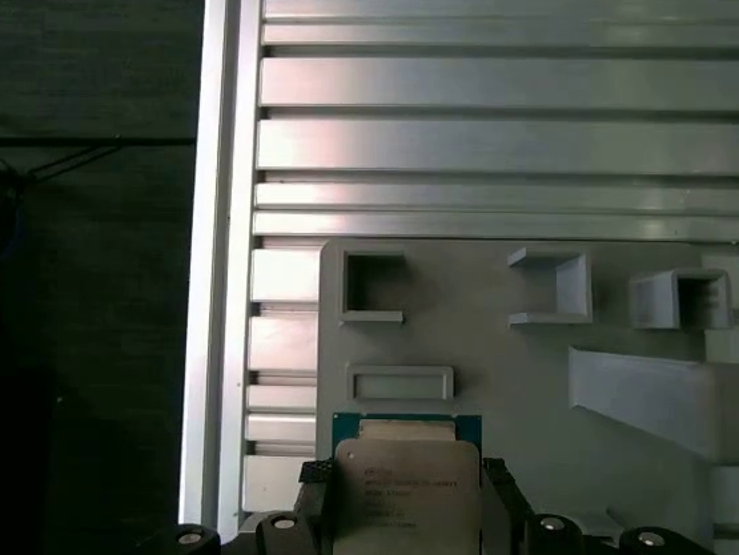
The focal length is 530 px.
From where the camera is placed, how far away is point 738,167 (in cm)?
30.7

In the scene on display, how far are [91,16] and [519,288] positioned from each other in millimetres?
1370

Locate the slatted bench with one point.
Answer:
(484, 83)

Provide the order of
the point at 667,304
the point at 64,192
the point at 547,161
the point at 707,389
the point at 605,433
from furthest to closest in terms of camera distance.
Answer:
the point at 64,192
the point at 547,161
the point at 605,433
the point at 667,304
the point at 707,389

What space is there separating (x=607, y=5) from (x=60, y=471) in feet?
4.212

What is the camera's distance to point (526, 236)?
12.15 inches

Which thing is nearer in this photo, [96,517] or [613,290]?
[613,290]

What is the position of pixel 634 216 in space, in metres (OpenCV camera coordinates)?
(0.155, -0.036, 0.307)

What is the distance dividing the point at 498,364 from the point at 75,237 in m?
1.160

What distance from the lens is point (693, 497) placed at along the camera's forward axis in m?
0.286

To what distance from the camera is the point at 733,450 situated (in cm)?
15.3

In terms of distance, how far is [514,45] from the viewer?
320 millimetres

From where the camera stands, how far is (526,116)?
0.316 metres

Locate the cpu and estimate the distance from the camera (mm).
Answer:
(405, 517), 151 mm

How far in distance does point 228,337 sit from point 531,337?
17.5 centimetres

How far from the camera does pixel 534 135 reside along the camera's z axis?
314 millimetres

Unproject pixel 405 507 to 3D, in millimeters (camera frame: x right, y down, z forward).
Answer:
(10, 66, 151)

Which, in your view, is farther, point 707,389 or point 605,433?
point 605,433

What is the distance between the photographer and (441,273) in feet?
0.993
